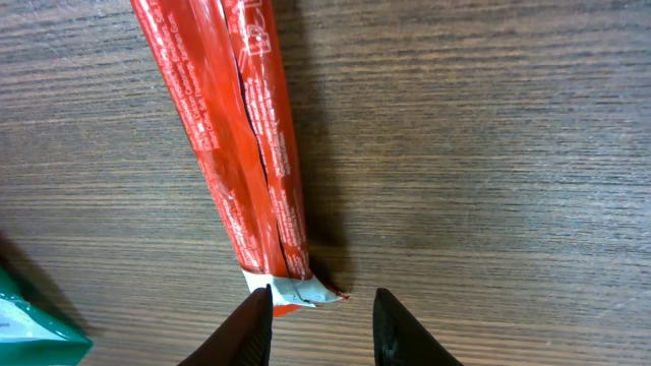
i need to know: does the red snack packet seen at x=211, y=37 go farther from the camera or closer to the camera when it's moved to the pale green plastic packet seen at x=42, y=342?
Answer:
Farther.
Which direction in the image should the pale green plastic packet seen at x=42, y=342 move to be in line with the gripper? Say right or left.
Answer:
Right.
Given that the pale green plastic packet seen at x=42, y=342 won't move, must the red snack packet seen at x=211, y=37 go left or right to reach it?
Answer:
Left.
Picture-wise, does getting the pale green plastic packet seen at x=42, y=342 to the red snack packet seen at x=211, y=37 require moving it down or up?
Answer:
Up.
